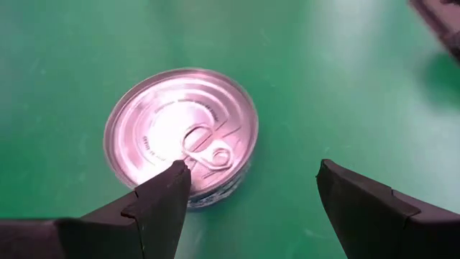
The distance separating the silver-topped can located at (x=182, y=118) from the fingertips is 5.0 centimetres.
